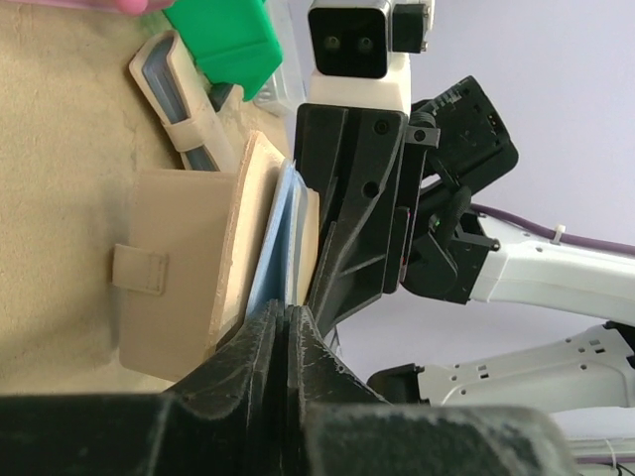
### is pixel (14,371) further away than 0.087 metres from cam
Yes.

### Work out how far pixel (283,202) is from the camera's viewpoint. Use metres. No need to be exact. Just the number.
0.15

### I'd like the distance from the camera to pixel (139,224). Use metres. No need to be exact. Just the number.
0.20

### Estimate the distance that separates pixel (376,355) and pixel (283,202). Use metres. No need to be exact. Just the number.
0.69

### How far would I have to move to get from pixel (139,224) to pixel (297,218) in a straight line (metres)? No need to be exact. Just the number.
0.09

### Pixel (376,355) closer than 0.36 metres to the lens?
No.

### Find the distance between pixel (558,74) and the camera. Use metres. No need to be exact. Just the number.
0.64

